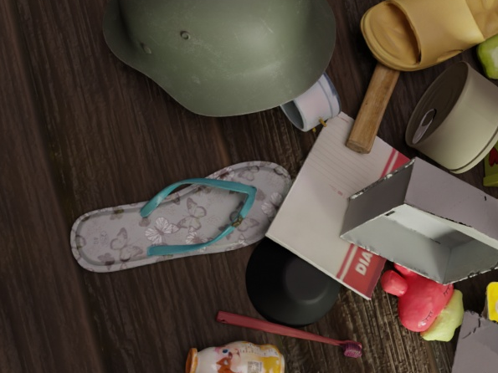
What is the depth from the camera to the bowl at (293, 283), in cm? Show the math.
Edges: (249, 258), (330, 309)
Actual size across the view ≈ 11.7 cm
Size in the image = √((330 - 249)² + (309 - 258)²) = 96 px
Focal length ≈ 770 px
Depth = focal length × actual size / size in the image = 770 × 11.7 / 96 = 93.8 cm
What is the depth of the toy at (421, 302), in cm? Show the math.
Edges: (380, 284), (463, 314)
Actual size across the view ≈ 11.4 cm
Size in the image = √((463 - 380)² + (314 - 284)²) = 88 px
Depth = focal length × actual size / size in the image = 770 × 11.4 / 88 = 99.8 cm
